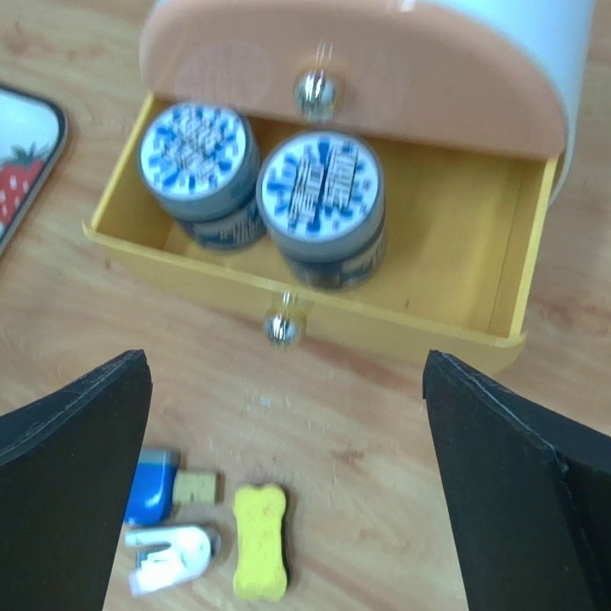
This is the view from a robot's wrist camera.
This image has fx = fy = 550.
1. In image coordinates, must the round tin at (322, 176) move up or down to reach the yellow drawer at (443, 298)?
down
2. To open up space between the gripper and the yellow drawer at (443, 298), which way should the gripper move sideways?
left
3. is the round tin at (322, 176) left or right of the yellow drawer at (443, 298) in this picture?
left
